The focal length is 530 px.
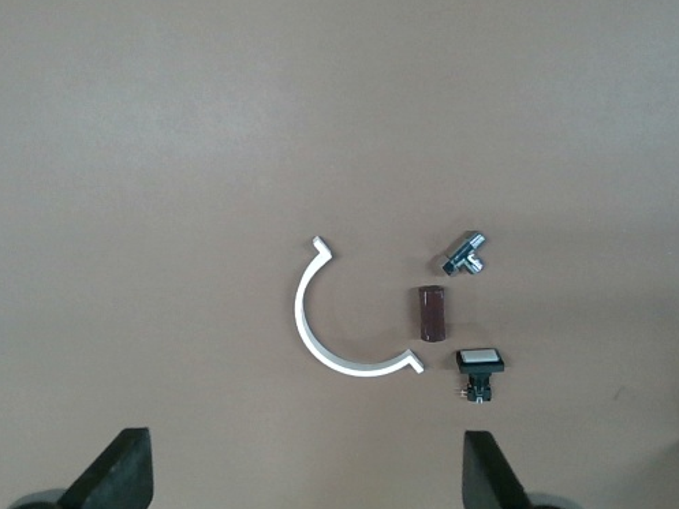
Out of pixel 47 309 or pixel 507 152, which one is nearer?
pixel 507 152

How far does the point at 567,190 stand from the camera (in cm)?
59.9

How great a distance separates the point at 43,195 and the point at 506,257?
0.549m

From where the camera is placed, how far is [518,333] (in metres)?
0.629

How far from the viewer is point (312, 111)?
1.955 feet

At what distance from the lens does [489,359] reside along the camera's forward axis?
60.7cm

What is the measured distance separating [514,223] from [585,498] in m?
0.368

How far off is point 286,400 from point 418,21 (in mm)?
468

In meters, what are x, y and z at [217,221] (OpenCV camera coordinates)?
(-0.142, -0.038, 0.622)

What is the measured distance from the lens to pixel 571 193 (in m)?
0.599

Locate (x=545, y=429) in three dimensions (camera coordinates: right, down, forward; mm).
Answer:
(255, 216, 648)

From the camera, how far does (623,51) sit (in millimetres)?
572

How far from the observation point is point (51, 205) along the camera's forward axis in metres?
0.626

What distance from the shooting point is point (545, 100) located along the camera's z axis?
58.4 centimetres

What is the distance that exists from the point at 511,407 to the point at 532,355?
0.070 meters

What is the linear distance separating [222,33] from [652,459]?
0.723 m

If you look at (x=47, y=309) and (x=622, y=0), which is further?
(x=47, y=309)

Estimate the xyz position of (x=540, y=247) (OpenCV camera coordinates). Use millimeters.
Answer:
(232, -8, 611)

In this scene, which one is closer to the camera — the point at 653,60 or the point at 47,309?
the point at 653,60

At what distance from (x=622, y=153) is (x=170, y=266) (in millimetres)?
536

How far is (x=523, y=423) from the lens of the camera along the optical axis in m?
0.648
